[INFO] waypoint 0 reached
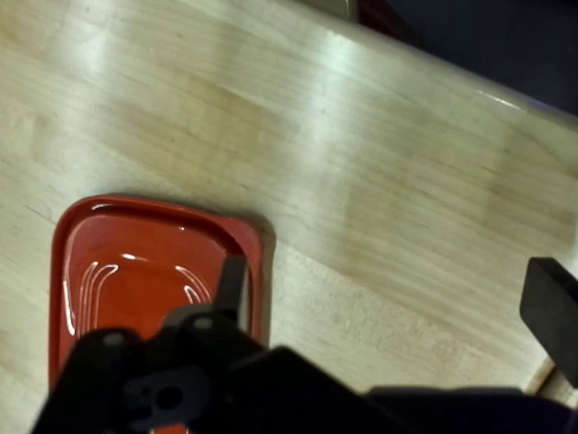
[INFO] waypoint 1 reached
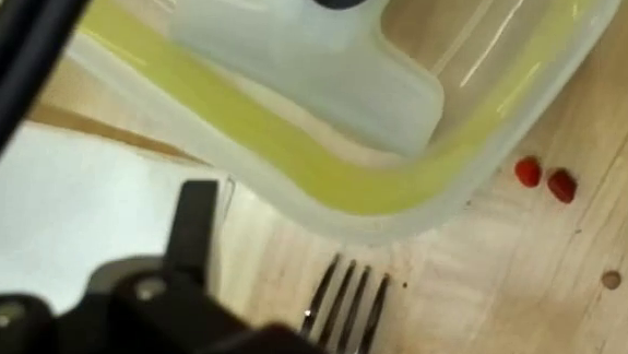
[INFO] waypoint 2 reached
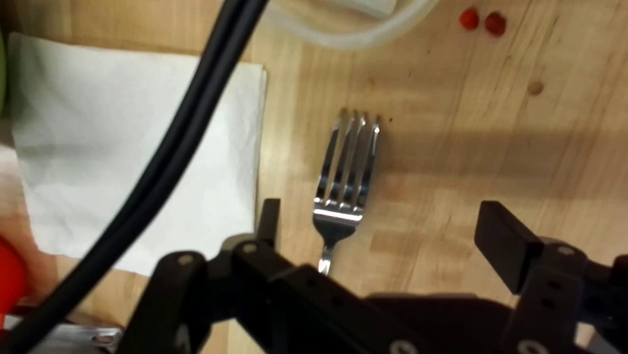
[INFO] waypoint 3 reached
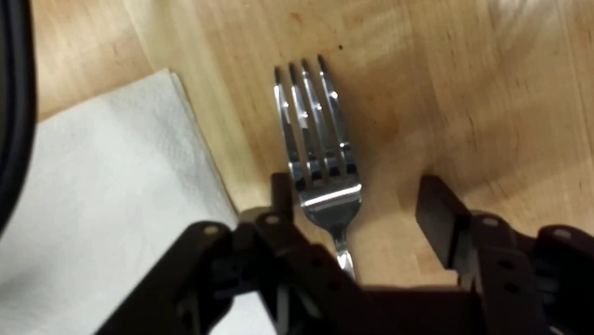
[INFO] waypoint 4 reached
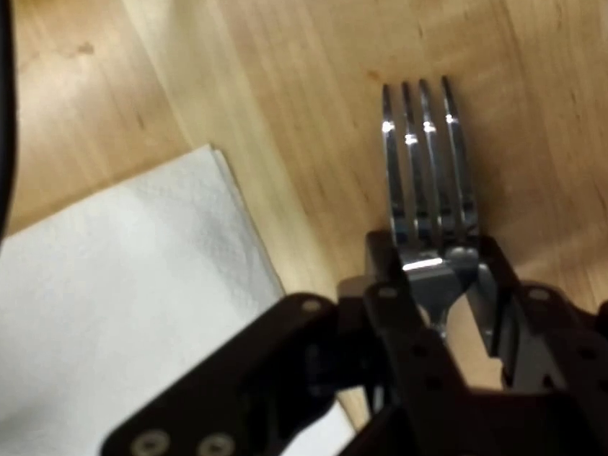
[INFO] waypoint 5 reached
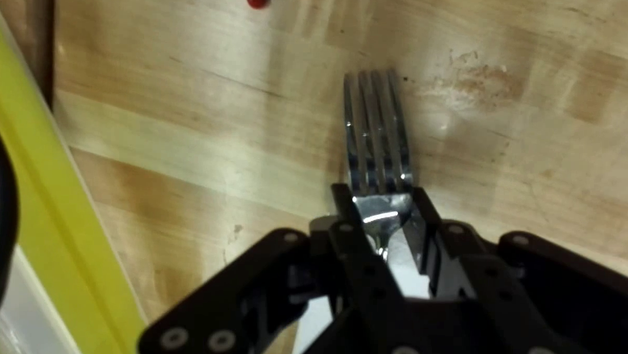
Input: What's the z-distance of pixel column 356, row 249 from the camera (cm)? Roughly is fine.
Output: 11
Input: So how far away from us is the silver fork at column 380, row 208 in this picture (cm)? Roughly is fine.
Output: 16
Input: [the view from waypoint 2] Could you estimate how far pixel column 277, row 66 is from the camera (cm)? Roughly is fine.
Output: 18
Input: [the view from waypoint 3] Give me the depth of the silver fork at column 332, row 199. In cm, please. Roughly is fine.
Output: 17
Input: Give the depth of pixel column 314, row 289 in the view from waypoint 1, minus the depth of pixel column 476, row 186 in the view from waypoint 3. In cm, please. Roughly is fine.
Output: 11
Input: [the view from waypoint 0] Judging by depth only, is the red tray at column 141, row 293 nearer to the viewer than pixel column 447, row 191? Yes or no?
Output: No.
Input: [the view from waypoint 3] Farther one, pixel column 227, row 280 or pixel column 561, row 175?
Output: pixel column 561, row 175
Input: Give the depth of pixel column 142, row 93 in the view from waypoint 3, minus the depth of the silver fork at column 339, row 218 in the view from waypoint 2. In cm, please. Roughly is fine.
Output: -3
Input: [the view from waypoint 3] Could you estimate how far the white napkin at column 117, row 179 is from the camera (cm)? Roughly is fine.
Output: 18
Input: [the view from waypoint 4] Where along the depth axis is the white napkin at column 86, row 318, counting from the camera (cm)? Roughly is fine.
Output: 20
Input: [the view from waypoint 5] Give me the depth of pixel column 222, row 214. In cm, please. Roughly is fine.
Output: 19
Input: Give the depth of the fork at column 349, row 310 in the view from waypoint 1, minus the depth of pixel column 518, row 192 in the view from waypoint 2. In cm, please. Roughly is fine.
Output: 10
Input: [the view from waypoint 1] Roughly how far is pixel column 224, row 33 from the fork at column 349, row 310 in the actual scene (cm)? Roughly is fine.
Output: 10
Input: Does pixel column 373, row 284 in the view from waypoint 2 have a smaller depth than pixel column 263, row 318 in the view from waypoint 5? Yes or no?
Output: No.
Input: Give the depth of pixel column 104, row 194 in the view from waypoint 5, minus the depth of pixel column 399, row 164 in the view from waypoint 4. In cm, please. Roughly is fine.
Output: 3
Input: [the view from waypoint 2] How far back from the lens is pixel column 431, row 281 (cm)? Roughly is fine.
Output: 20
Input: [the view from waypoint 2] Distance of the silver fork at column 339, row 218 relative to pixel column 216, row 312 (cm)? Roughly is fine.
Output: 9
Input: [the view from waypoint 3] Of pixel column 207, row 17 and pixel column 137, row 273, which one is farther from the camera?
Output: pixel column 137, row 273
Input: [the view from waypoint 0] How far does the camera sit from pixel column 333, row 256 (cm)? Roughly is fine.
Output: 23
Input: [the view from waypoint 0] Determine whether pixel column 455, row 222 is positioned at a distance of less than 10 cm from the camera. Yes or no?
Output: No.
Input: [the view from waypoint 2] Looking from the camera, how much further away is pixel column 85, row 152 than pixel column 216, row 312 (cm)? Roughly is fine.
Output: 11
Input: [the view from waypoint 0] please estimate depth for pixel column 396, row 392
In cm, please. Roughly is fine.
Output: 10
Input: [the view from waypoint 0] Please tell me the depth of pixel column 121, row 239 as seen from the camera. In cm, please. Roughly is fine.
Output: 25
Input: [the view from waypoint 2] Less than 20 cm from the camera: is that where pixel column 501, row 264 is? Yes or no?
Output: Yes.
